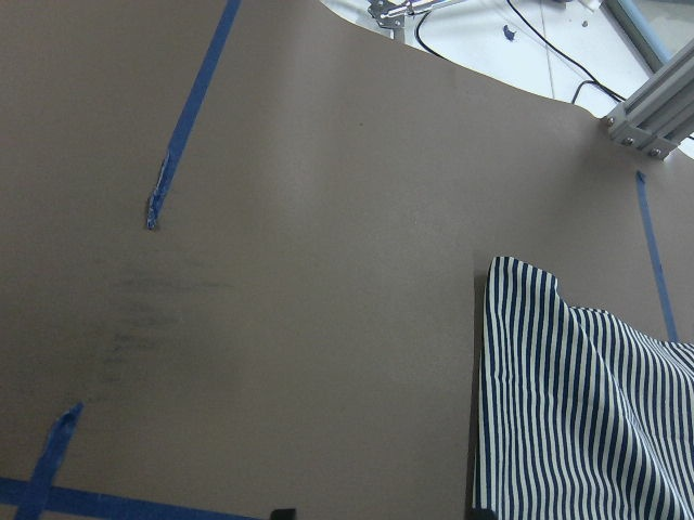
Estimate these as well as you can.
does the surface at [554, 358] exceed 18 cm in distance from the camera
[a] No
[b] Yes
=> [b] Yes
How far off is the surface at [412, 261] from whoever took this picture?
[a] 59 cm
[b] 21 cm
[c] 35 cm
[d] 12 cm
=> [c] 35 cm
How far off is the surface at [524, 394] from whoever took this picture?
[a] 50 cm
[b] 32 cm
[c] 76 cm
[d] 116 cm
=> [b] 32 cm
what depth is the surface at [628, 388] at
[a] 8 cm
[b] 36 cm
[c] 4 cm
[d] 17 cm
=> [b] 36 cm
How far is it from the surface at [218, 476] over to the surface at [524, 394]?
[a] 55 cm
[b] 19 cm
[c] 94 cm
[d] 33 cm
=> [b] 19 cm
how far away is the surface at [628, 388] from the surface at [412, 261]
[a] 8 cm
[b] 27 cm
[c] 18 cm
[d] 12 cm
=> [c] 18 cm
